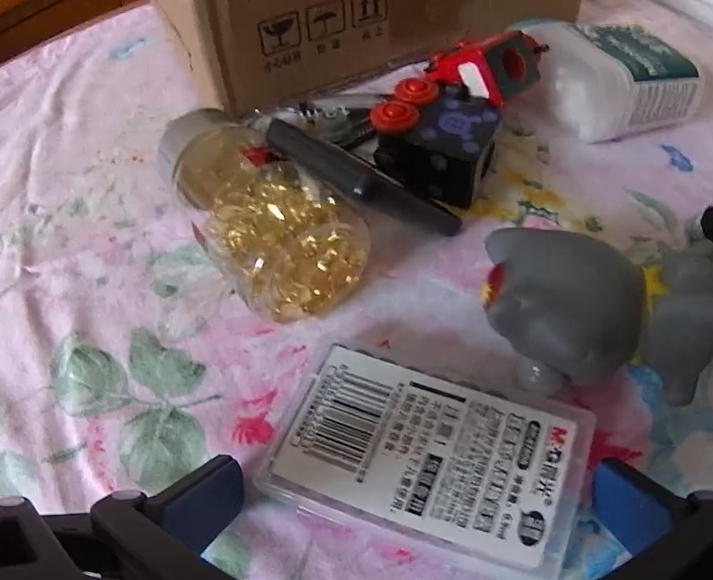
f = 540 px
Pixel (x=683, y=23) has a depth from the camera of 32.4 cm.
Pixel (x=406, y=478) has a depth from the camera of 13.4 cm.
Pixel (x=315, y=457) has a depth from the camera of 14.0 cm.
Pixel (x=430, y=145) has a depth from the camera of 19.5 cm.
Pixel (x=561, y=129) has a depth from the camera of 24.2 cm.
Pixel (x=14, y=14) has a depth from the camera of 80.2 cm.
